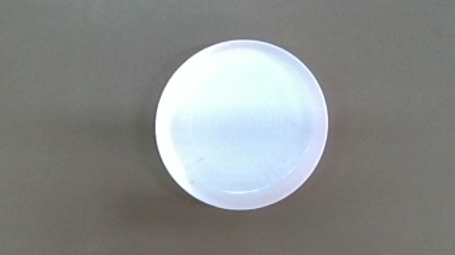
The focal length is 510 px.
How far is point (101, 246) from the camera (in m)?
0.586
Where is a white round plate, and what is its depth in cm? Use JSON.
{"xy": [242, 111], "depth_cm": 55.4}
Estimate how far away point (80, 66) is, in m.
0.543
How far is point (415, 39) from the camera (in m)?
0.542
